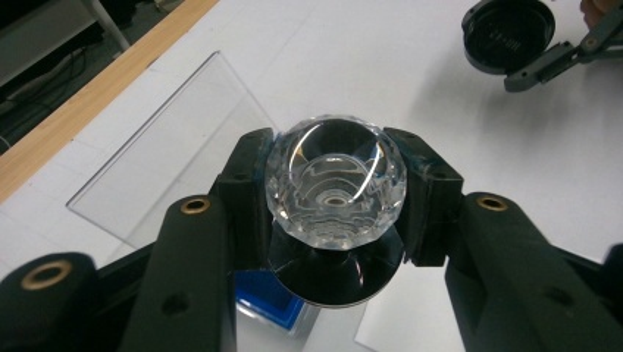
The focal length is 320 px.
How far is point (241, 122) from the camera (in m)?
0.251
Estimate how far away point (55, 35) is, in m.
1.403
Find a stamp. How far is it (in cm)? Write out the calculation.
Pixel: (334, 182)
Edge pixels: (335, 115), (335, 307)
Size in pixels = 307 - 115 = 192 px
Physical size ≈ 6.2 cm
Depth = focal length * physical size / size in pixels = 320 * 6.2 / 192 = 10.3 cm
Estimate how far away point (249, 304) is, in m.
0.198
